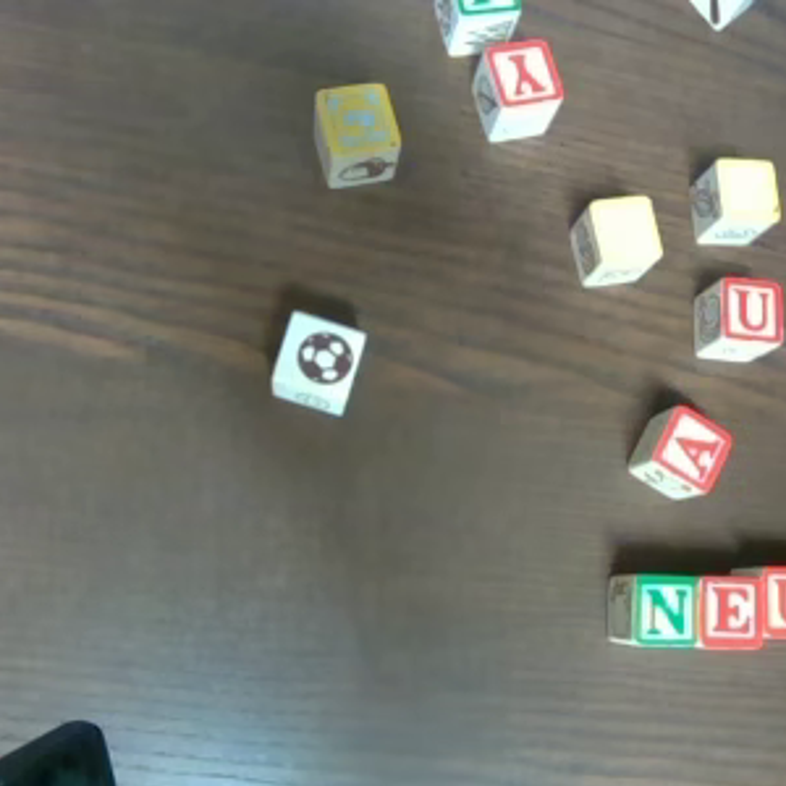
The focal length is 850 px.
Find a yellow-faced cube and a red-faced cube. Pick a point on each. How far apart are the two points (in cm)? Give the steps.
Yellow-faced cube: pixel (357, 134), depth ≈ 35.5 cm
Red-faced cube: pixel (742, 302), depth ≈ 38.8 cm
Difference in the image plane ≈ 18.1 cm
Depth difference = 38.8 − 35.5 = 3.3 cm
Distance = √(difference in the image plane² + depth difference²) = √(18.1² + 3.3²) = 18.4 cm
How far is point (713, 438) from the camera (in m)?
0.373
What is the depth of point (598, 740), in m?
0.373
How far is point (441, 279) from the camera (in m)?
0.384
